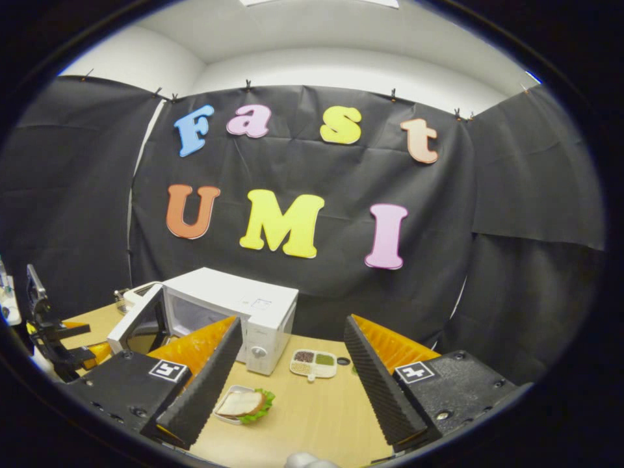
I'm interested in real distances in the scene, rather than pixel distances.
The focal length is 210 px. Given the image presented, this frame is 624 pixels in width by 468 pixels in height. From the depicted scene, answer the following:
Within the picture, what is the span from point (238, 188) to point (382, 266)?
0.794 meters

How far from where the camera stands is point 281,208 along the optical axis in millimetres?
947

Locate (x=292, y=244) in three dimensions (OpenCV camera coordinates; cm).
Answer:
(-9.0, 5.6, 94.7)

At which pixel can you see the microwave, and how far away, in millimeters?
(241,305), 545 millimeters

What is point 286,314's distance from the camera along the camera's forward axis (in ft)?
1.855

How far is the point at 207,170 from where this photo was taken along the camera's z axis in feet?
3.060

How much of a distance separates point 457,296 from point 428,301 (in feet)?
0.553

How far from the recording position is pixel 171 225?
0.950 m

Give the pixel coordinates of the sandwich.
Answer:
[244,403]

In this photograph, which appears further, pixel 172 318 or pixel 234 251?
pixel 234 251

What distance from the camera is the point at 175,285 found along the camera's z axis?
1.867ft

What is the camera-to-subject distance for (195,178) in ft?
3.073

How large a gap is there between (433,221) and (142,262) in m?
1.651

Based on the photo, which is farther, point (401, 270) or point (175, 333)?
point (401, 270)

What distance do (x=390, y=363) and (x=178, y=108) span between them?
158.5 centimetres

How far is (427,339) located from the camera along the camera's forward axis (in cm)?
84.9

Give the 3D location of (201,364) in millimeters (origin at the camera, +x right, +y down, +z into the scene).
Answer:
(-52, 73, 71)

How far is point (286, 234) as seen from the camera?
3.115ft
